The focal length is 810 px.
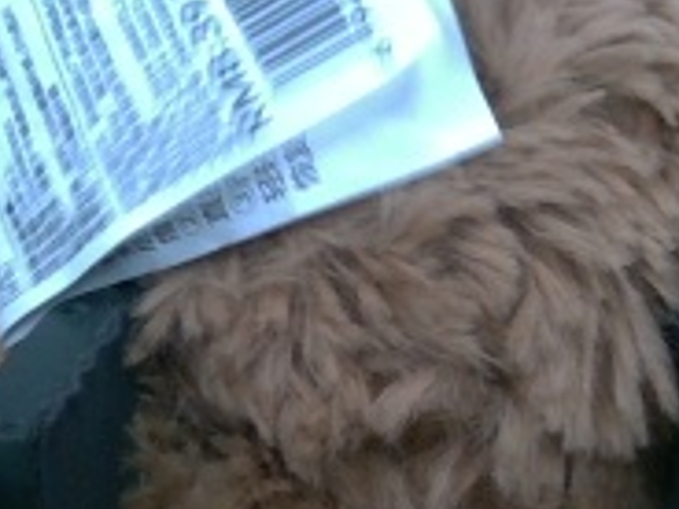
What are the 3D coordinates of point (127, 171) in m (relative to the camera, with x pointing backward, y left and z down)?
(-0.097, 0.026, -0.010)

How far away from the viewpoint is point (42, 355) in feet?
0.27

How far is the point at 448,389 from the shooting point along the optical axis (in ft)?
0.29

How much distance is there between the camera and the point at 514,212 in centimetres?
9.3

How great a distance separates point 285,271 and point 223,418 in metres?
0.02

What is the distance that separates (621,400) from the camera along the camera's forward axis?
0.293 ft

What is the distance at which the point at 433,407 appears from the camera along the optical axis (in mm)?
88

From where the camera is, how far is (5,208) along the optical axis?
0.11 metres

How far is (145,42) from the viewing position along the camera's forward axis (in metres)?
0.10

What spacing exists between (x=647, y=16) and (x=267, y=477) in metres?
0.07

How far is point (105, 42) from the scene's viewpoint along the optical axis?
0.11 m

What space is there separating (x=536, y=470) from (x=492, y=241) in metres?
0.03

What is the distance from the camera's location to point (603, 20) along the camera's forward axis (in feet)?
0.32

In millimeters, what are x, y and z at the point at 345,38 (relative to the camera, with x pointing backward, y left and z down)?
(-93, -1, -25)

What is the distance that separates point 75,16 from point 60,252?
35mm

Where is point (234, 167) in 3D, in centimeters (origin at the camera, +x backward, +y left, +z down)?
(-9.3, 1.2, -1.0)

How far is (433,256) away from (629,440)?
0.03 m
